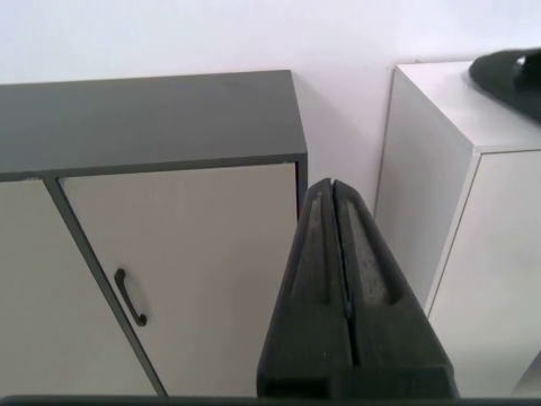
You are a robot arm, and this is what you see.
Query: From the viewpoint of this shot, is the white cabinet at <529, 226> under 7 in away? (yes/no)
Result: No
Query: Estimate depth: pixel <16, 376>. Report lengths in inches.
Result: Approximately 20.4 in.
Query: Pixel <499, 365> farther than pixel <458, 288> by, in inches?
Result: Around 6.1 in deeper.
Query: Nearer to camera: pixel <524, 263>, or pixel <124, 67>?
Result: Pixel <524, 263> is closer.
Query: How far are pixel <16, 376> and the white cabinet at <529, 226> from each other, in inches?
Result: 26.1 in
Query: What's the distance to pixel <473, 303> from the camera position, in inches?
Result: The depth is 18.0 in.
